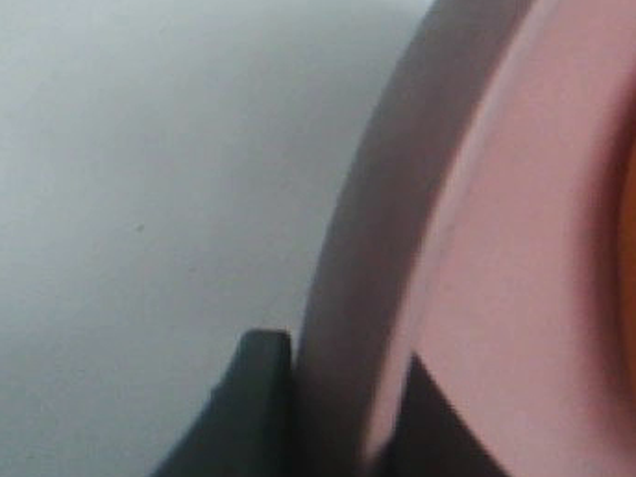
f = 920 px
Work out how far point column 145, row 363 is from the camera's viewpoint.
25.4cm
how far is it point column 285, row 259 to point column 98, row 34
8.8cm
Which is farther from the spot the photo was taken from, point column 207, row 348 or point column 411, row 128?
Point column 207, row 348
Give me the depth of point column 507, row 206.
13.4cm
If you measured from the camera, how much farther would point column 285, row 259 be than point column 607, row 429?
12.0cm
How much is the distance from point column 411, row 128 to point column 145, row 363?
17.3cm
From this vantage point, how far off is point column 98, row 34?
22.4cm
